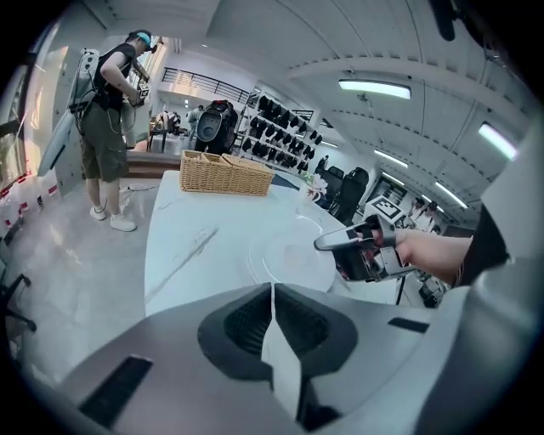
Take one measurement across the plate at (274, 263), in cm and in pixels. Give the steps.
Real size ≈ 15.9 cm
Opposite edges: (250, 246), (333, 256)
Size in pixels = √((333 - 250)² + (256 - 246)²) = 84 px
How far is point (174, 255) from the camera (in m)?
0.160
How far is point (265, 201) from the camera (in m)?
0.448
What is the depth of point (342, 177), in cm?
225.8
